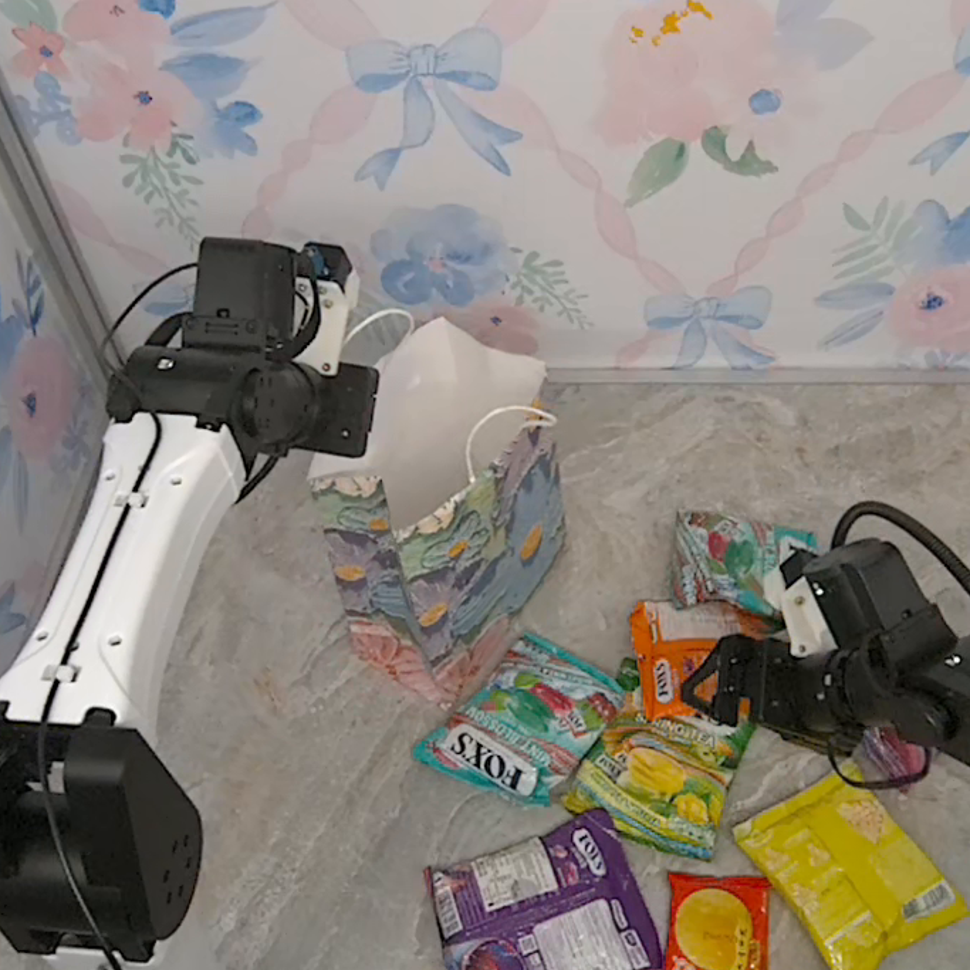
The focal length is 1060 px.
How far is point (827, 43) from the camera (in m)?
0.963
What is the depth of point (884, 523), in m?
0.707
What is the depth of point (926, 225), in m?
1.116
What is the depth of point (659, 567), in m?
1.062
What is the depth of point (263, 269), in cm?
65.2
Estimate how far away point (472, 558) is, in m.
0.846
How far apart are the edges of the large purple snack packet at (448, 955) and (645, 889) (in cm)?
16.3
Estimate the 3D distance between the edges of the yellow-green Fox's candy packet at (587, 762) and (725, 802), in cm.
11.9
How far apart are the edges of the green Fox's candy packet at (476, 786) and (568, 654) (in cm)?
14.0
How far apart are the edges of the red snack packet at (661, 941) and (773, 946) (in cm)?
8.8
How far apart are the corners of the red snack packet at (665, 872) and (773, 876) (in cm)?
8.7
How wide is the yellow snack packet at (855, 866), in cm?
12.1
